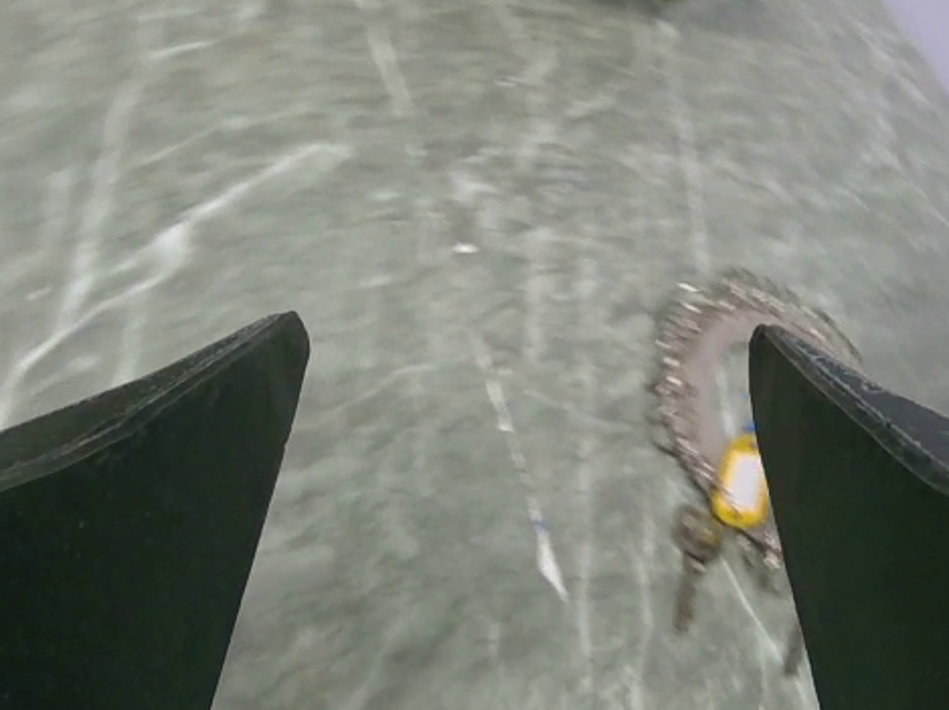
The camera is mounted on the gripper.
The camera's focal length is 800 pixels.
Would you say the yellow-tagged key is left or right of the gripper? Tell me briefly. My answer: right.
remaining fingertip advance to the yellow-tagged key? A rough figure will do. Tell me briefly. Roughly 5 centimeters.
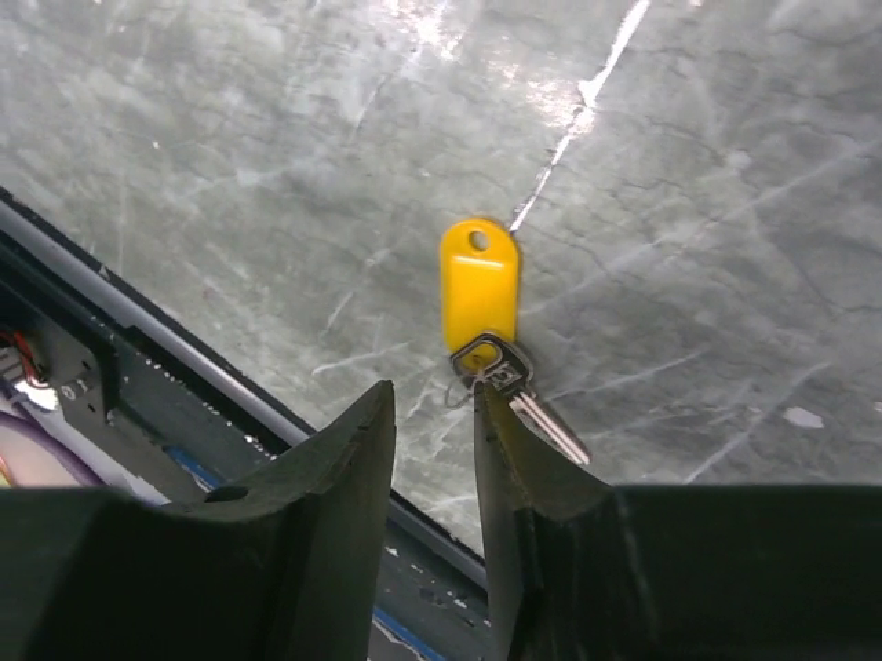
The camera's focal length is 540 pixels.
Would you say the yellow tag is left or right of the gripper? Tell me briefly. My answer: right.
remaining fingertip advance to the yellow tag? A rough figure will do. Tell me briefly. Roughly 3 centimeters.
